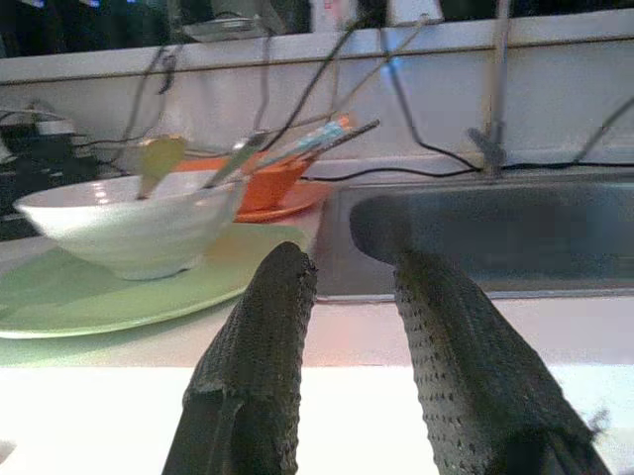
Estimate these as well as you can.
Operator: Which one is farther, camera-wise: pixel (273, 54) or pixel (369, 279)? Answer in a sentence.
Robot: Pixel (273, 54) is the farther one.
Operator: farther from camera: pixel (350, 279) or pixel (274, 34)? Answer in a sentence.
Robot: It would be pixel (274, 34).
Operator: Which sits further from the lens, pixel (6, 400) or pixel (198, 389)? Answer in a sentence.
Robot: Pixel (6, 400) lies farther out.
Operator: I'd like to know the distance between pixel (350, 279) and pixel (198, 389). Roughly is fine. Tell me briefly.
Robot: About 23 centimeters.
Operator: depth of pixel (592, 170)
Roughly is fine. Answer in a sentence.
Robot: The depth is 64 centimeters.
